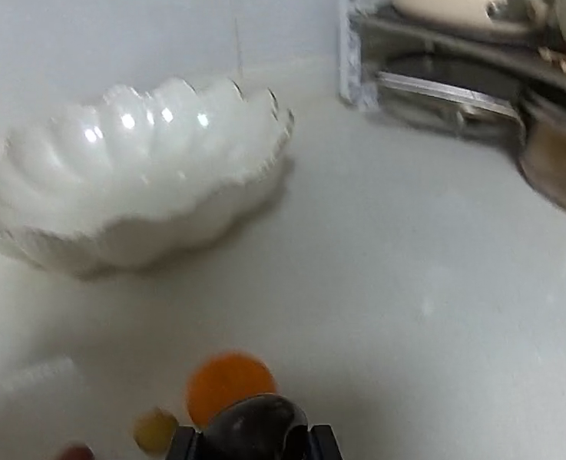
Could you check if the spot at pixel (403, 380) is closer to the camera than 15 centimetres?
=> no
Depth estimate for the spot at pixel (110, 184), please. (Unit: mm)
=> 439 millimetres
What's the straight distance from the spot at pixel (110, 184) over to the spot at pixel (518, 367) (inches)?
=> 15.1 inches
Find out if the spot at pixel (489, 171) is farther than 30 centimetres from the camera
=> yes
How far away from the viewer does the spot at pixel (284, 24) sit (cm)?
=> 55.1 centimetres
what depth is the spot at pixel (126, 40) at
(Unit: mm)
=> 474 millimetres
